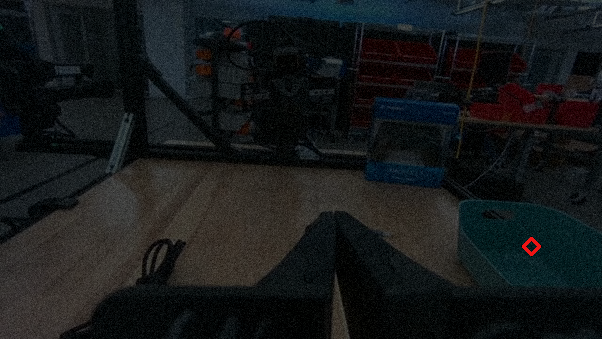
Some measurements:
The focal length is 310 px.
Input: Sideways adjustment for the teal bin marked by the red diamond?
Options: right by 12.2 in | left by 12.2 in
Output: right by 12.2 in
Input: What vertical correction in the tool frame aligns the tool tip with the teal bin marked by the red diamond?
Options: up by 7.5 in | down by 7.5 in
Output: down by 7.5 in
